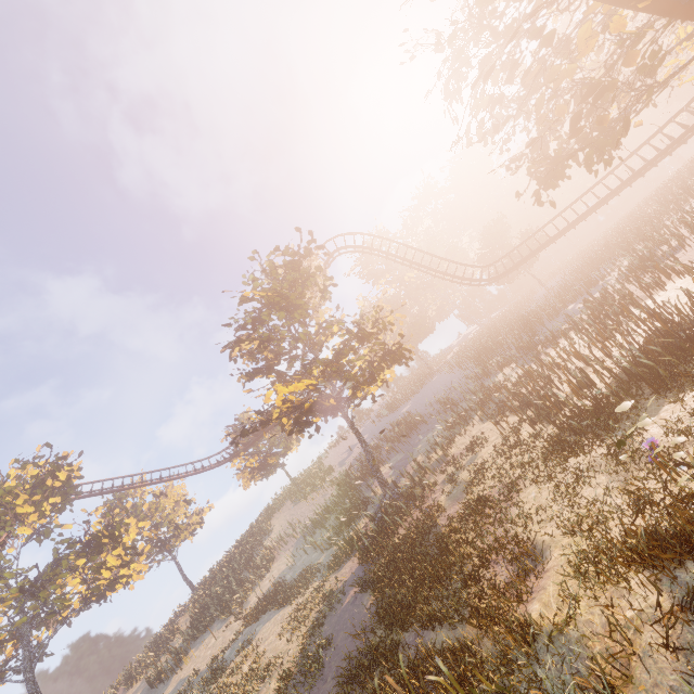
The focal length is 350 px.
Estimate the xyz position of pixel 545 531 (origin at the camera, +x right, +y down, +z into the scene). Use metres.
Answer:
(5.35, 4.97, 9.34)

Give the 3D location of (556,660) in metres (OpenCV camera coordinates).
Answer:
(3.60, 5.39, 5.95)

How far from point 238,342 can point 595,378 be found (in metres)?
17.2

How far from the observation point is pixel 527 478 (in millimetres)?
11578

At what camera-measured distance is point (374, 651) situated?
973 centimetres

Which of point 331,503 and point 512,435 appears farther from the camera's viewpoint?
point 331,503

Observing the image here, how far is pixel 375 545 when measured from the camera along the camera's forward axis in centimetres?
1661

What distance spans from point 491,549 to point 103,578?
30064 mm

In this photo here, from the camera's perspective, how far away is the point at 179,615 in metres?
35.4

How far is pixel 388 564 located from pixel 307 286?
571 inches

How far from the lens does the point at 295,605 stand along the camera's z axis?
18.4m

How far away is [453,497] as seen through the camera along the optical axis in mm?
15133

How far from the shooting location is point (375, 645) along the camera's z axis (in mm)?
10125

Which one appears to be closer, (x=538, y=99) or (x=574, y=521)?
(x=574, y=521)

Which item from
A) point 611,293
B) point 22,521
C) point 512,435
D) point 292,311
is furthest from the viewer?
point 22,521

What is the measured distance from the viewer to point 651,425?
982cm

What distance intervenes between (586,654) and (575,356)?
1431cm

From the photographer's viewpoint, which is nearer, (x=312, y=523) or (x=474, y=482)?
(x=474, y=482)

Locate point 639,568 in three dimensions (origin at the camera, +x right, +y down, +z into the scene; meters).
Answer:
(5.07, 3.85, 6.02)

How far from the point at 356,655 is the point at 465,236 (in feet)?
191

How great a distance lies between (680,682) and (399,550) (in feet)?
35.3

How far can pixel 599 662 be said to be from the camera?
5.61 m

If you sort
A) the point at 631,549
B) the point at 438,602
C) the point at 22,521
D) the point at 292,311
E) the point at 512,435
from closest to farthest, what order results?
the point at 631,549
the point at 438,602
the point at 512,435
the point at 292,311
the point at 22,521
